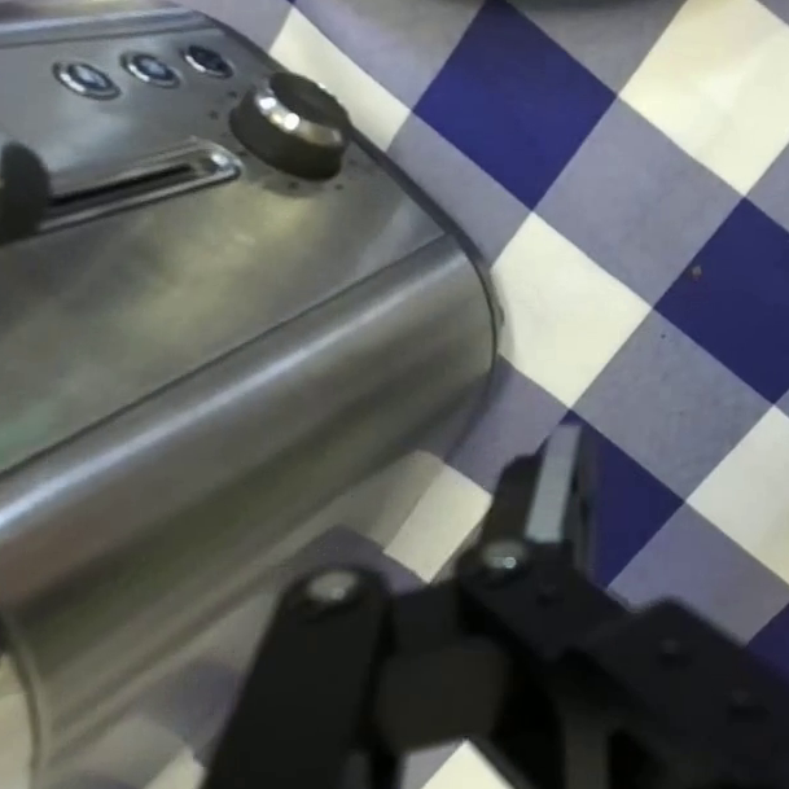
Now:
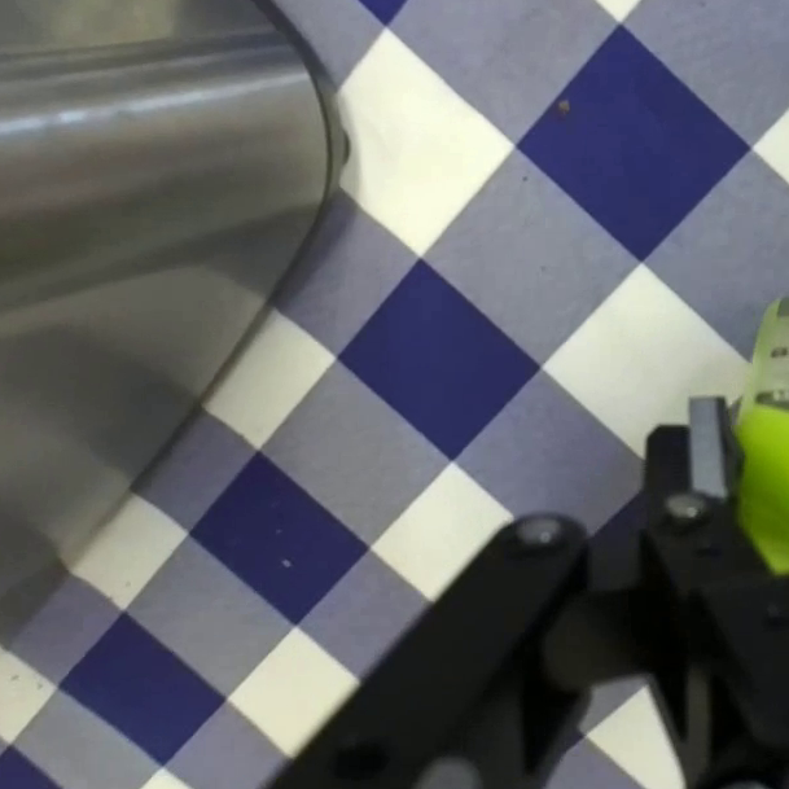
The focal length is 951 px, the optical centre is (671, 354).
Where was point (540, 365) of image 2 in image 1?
[684, 500]
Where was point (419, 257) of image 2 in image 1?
[568, 408]
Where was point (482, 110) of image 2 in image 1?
[622, 278]
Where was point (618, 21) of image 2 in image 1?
[742, 195]
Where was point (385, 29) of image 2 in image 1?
[531, 213]
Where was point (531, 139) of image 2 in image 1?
[667, 301]
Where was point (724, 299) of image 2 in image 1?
out of view
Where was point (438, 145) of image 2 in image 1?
[583, 310]
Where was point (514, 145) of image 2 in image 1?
[652, 307]
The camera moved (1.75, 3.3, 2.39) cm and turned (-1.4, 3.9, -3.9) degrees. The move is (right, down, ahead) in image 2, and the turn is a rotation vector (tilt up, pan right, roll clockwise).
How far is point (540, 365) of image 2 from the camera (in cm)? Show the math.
In image 1: (684, 500)
Lens distortion: small
Corrected for the turn = (684, 500) rotated by (1.4, -3.9, 3.9) degrees = (610, 475)
Parallax in y = 475 − 365 = 110 px
Pixels from centre = 475 − 354 = 121 px
Depth = (focal length × move down − pixels from centre × move ahead) ÷ parallax = (951 × 3.3 − 121 × 2.39) ÷ 110 = (3138.3 − 289.19) ÷ 110 = 2849.11 ÷ 110 = 25.9 cm
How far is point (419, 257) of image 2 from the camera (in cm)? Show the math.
In image 1: (568, 408)
Lens distortion: small
Corrected for the turn = (568, 408) rotated by (1.4, -3.9, 3.9) degrees = (499, 376)
Parallax in y = 376 − 257 = 119 px
Pixels from centre = 376 − 354 = 22 px
Depth = (focal length × move down − pixels from centre × move ahead) ÷ parallax = (951 × 3.3 − 22 × 2.39) ÷ 119 = (3138.3 − 52.58) ÷ 119 = 3085.72 ÷ 119 = 25.9 cm
